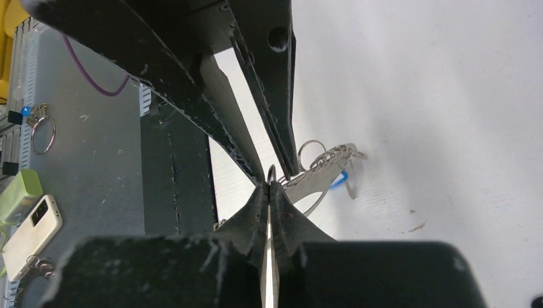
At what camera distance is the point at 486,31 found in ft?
0.934

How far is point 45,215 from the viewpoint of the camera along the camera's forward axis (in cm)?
51.7

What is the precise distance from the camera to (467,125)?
275 mm

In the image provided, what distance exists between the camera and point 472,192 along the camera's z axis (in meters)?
0.262

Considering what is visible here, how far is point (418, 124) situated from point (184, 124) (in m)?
0.323

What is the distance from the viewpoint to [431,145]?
0.935 ft

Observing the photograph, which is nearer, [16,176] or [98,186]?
[98,186]

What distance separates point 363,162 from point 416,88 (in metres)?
0.099

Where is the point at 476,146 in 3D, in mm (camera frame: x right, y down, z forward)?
(201, -10, 268)

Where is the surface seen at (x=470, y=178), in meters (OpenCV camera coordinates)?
(0.192, 0.022, 0.266)

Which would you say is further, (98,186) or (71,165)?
(71,165)

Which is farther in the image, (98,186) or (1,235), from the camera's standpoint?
(1,235)

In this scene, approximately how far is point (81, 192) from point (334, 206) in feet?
1.514

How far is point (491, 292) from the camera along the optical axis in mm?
243

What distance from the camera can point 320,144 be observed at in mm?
334

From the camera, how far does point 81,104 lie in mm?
558

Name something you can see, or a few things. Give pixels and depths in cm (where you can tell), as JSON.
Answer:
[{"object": "spare ring", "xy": [42, 133]}, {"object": "blue key", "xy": [344, 175]}, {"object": "green-and-white box", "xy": [18, 192], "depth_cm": 53.9}]

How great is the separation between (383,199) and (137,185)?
37.1cm
